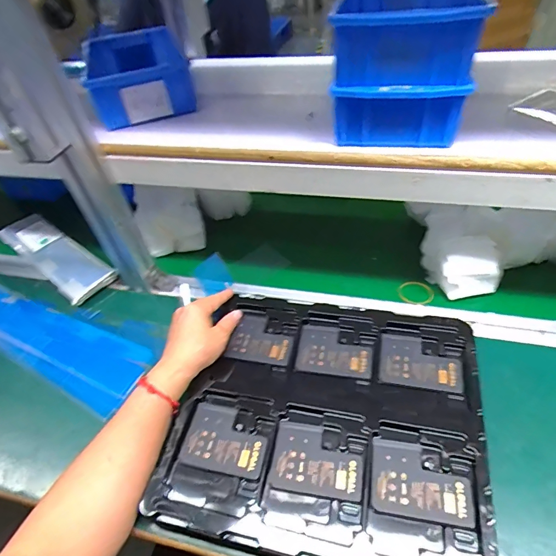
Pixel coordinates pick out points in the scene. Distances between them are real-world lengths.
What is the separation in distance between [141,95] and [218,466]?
1.465 ft

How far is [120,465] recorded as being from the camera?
0.38 metres

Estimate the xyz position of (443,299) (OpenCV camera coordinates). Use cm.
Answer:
(23.7, 3.0, 55.8)

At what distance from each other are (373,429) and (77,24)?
168.6 cm

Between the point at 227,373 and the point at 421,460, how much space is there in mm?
246

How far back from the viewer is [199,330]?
0.47m

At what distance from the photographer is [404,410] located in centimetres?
42.2

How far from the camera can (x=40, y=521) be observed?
359 mm

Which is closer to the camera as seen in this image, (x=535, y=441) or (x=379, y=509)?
(x=379, y=509)

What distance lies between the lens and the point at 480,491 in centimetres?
36.0

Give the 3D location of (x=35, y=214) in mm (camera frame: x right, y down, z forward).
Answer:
(-479, -125, 772)

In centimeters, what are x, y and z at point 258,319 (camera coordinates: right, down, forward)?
(-2.6, 5.6, 52.8)

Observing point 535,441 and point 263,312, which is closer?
point 535,441

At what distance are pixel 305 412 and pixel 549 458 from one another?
251 millimetres

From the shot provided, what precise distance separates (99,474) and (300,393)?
217mm

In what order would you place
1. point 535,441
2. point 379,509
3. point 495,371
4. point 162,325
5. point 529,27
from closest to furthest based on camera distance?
point 379,509, point 535,441, point 495,371, point 162,325, point 529,27

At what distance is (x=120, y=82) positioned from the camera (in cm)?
46.6

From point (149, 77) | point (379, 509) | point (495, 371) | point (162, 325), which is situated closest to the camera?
point (379, 509)

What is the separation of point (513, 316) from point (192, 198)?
51.9 centimetres

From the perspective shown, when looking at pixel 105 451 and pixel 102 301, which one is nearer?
pixel 105 451

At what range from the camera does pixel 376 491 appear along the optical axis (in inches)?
14.66

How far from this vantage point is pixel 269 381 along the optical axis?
465 mm

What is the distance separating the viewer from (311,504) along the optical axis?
0.37 m
